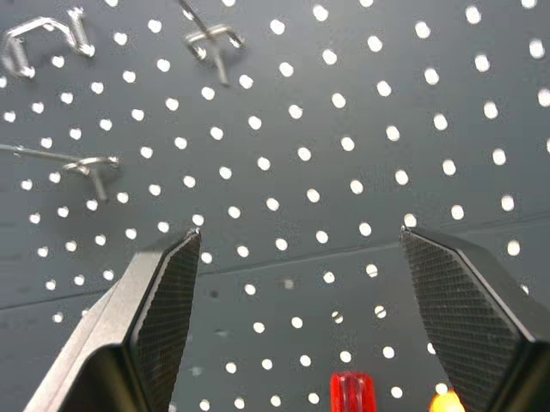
the camera and the surface at <57, 93> less than 33 centimeters apart? Reply YES or NO.
=> YES
Can you tell me which is farther away, the surface at <93, 242> or the surface at <170, 258>?
=> surface at <93, 242>
The surface at <182, 316> — depth? [cm] Digits only.
=> 8.3
whats closer to the camera the surface at <398, 175> or the surface at <485, 380>
=> surface at <485, 380>
Along the viewing direction, how far away is the surface at <333, 228>? [cm] Digits only.
=> 17.9
